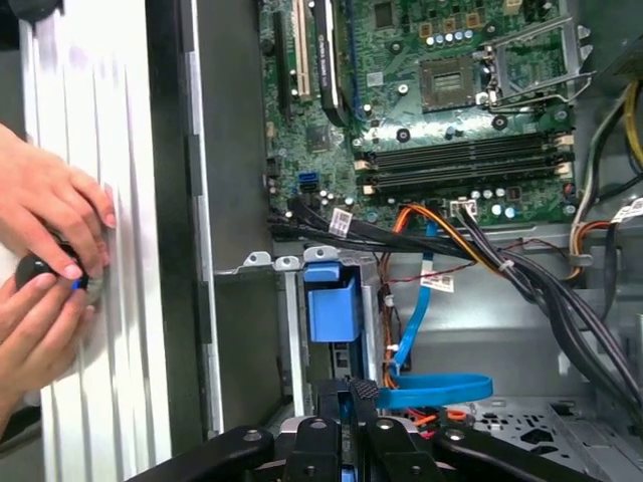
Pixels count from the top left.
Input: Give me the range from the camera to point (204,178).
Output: 20.5 centimeters
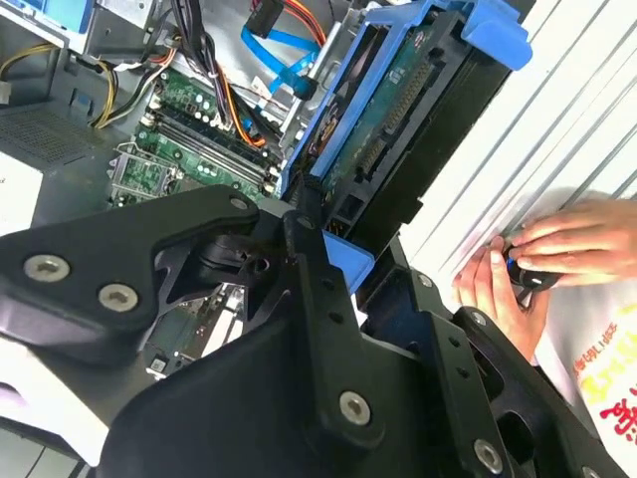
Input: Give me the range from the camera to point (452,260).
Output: 51.0 centimeters
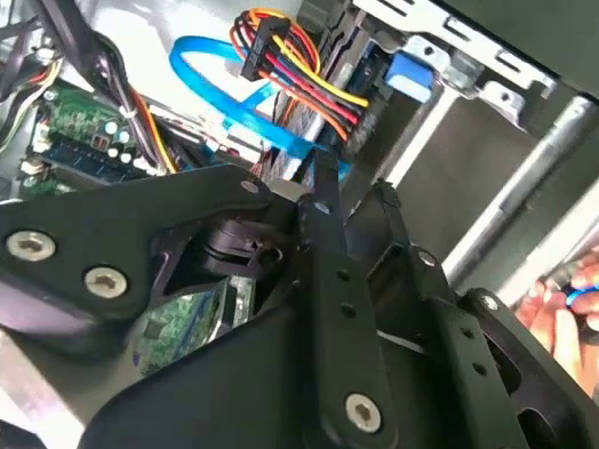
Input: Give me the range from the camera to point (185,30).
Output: 30.1 centimeters
